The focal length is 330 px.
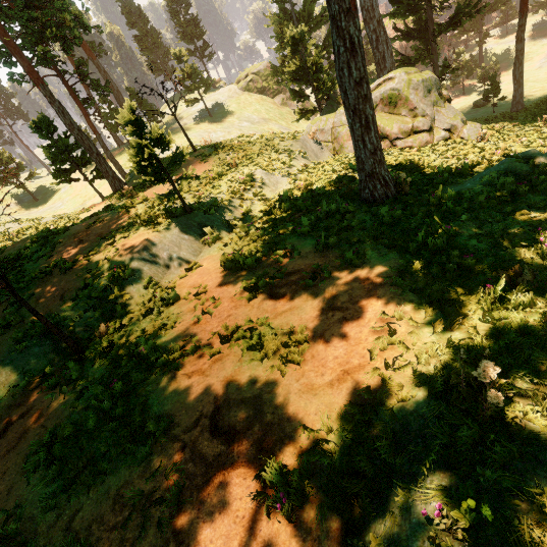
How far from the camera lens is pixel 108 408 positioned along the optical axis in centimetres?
576

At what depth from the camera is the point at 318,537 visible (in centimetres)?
323

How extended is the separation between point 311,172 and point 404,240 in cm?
897

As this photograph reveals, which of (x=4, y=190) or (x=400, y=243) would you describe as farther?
(x=4, y=190)

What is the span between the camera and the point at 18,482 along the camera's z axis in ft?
16.8

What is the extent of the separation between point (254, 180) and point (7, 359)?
10.0m

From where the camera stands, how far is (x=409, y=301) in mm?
5281

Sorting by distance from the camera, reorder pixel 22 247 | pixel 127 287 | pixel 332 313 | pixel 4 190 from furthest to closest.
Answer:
pixel 4 190 > pixel 22 247 > pixel 127 287 > pixel 332 313

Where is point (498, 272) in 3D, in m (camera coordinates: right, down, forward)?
(3.61, -0.02, 5.16)

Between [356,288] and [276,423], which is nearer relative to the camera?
[276,423]

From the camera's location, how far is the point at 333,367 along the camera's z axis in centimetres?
491

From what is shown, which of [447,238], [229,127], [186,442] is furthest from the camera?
[229,127]

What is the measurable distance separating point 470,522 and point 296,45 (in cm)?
3028

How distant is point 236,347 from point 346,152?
16435 mm

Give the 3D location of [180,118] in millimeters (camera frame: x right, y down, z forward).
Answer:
(-14152, -23771, 49819)

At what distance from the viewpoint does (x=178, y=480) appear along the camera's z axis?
4354mm

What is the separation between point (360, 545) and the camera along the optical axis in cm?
283

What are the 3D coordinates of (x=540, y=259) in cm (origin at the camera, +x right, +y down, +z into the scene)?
(434, -23, 521)

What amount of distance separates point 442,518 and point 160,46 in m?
68.0

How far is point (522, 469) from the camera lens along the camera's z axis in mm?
2619

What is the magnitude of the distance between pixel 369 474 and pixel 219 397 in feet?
8.48

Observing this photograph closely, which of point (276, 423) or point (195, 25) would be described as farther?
point (195, 25)

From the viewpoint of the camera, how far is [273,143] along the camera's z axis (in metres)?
18.1
